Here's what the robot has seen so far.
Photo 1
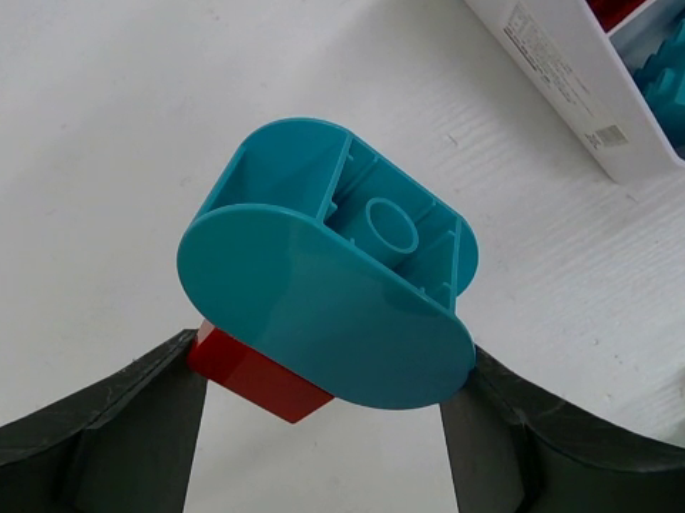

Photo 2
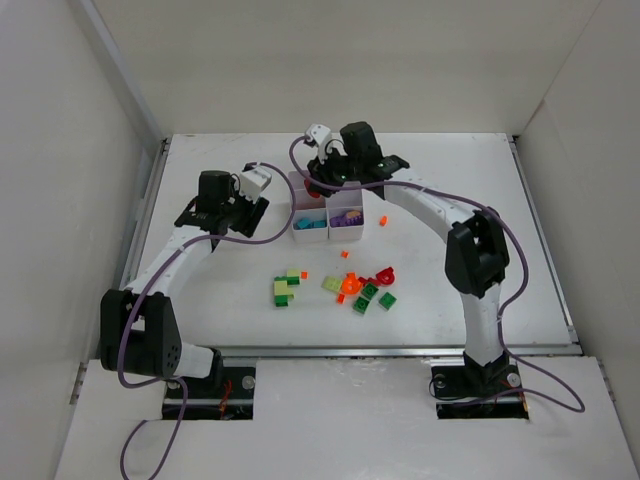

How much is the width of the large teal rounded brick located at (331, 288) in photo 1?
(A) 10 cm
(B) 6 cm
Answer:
B
